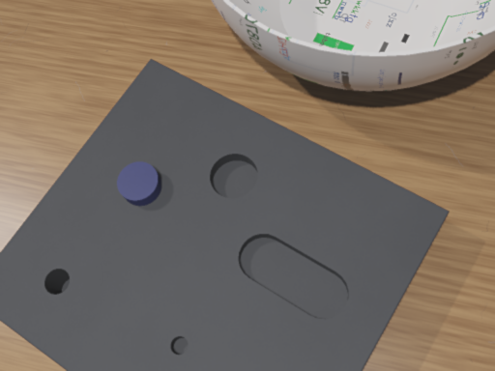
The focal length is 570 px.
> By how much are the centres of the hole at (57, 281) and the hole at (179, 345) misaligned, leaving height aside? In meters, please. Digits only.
0.061
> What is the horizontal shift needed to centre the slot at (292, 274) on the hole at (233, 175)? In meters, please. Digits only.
0.052
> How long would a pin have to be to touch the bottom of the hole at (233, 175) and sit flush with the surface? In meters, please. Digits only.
0.008
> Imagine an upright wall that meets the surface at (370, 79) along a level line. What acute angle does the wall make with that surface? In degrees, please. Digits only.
11
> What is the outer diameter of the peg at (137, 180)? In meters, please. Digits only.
0.018
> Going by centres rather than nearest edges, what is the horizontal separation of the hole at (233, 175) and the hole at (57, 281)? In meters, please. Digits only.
0.089
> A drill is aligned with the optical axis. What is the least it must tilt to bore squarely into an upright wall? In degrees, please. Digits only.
67
